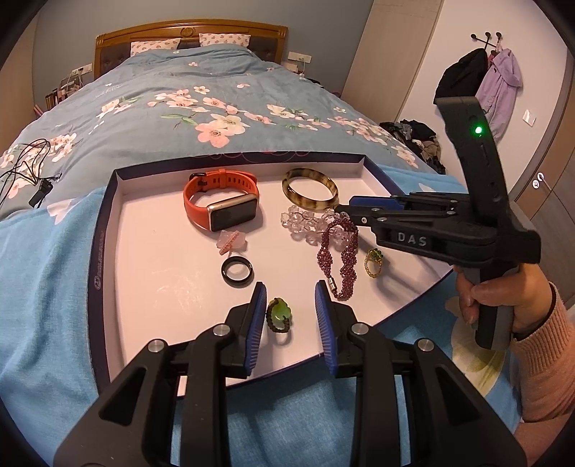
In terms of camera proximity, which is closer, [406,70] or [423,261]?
[423,261]

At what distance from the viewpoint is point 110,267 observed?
11.8 cm

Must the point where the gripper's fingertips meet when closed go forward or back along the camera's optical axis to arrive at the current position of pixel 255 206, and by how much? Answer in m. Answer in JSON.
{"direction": "forward", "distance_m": 0.047}

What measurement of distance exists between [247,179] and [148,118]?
0.357 meters

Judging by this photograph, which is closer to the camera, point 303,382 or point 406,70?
point 303,382

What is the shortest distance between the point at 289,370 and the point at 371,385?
0.255 feet

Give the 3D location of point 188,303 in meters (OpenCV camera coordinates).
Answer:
(-0.066, 0.046, 0.128)

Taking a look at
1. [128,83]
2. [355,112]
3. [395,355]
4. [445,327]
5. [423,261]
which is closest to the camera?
[395,355]

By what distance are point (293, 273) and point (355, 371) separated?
103 mm

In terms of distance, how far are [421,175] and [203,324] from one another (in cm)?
42.7

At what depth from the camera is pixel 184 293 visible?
131 millimetres

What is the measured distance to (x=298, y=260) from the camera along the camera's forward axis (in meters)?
0.172

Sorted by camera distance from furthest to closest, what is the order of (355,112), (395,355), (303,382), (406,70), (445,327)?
(406,70), (355,112), (445,327), (303,382), (395,355)

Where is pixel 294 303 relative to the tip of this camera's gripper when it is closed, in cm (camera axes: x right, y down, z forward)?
(0.4, 1.5, 1.7)

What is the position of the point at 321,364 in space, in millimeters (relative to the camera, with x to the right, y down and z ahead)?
(20, 85, 122)

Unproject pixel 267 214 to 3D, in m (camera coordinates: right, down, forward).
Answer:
(-0.020, -0.015, 0.197)

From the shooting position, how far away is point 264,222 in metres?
0.191

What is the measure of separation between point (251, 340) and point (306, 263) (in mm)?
96

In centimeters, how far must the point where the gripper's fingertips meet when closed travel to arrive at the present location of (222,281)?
4.9

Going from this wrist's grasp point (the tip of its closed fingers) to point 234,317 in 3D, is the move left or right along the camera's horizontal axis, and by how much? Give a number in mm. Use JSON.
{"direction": "left", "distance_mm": 25}

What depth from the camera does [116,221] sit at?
5.70 inches

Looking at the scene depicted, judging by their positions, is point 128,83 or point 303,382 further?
point 128,83

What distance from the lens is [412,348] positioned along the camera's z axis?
0.065 m

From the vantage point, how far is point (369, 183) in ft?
0.906

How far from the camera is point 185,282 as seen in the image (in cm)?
13.7

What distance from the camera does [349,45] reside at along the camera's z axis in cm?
172.2
